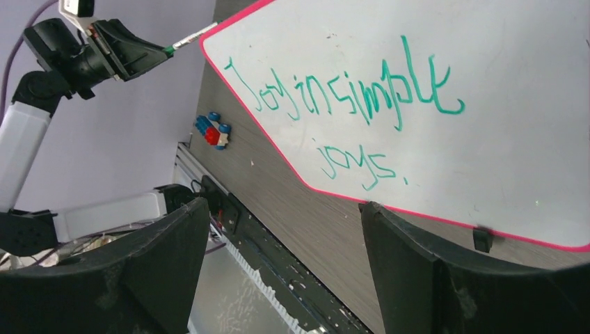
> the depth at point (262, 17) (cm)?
Depth: 25.9 centimetres.
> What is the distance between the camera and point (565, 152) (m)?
0.188 metres, roughly.
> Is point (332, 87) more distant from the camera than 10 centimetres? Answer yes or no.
Yes.
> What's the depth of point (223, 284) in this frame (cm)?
I'd estimate 76.1 centimetres.
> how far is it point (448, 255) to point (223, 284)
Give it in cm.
I'd say 76.1 centimetres.
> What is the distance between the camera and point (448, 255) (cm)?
8.1 centimetres, roughly.
